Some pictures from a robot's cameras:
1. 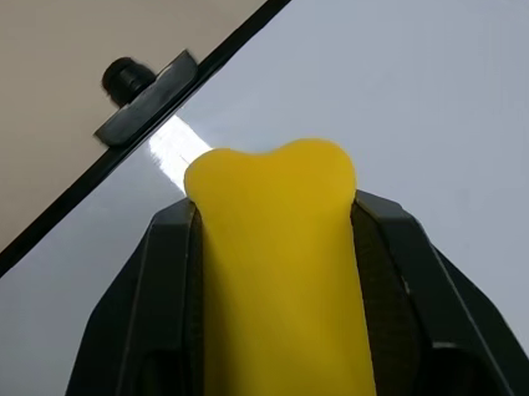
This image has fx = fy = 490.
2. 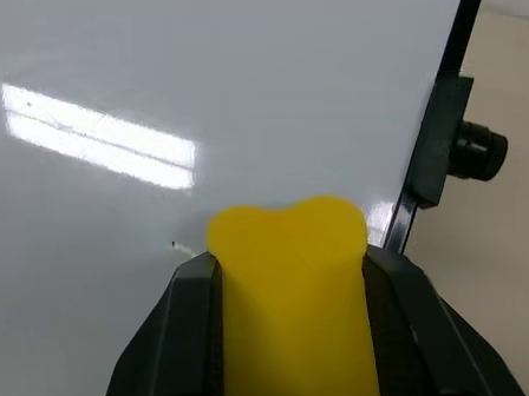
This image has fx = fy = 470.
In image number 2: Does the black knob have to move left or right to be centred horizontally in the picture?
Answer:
left
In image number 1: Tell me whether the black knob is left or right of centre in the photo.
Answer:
left
